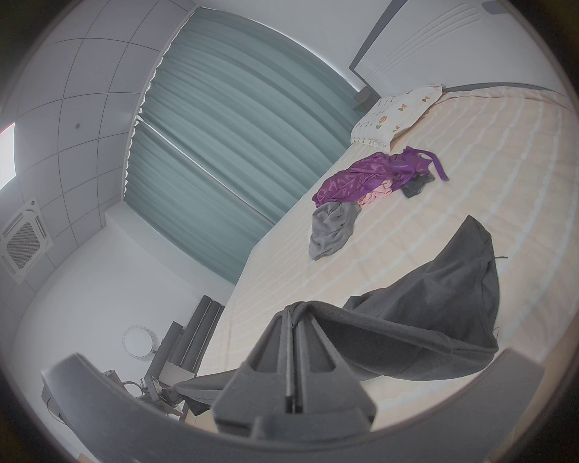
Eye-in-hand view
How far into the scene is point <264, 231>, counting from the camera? around 80.9 inches
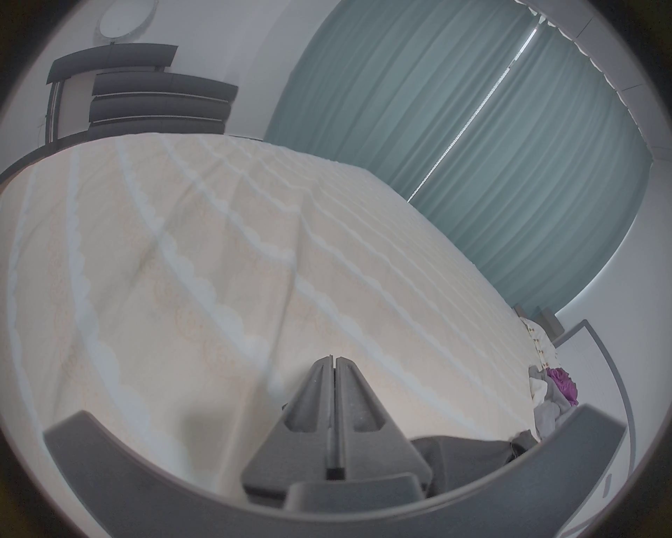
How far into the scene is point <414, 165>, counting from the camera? around 45.6 inches
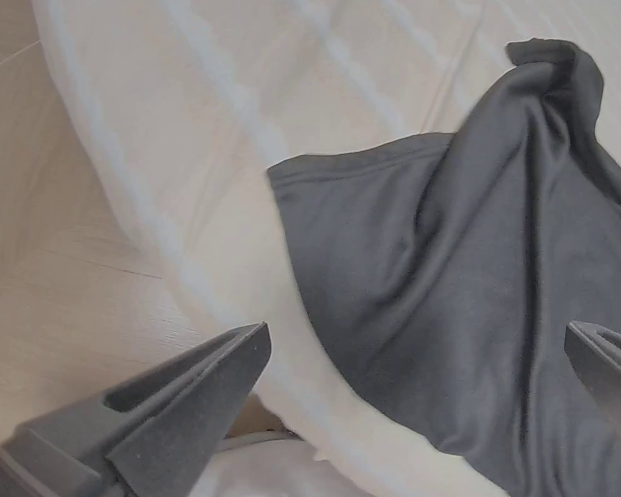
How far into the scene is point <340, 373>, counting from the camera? around 6.6 inches
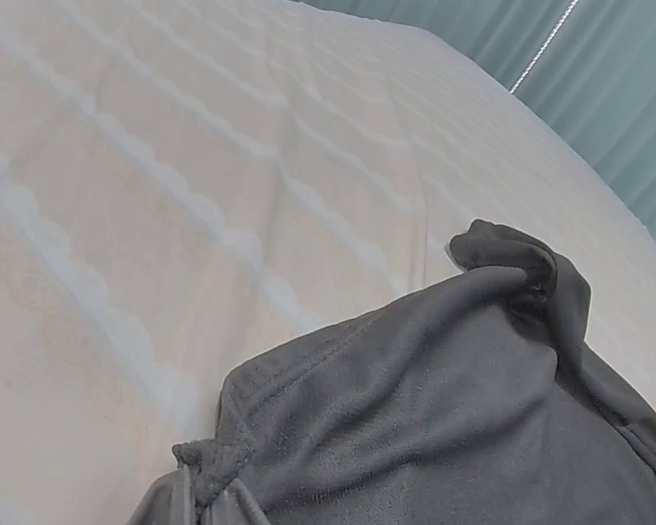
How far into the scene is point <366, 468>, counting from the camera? around 5.4 inches
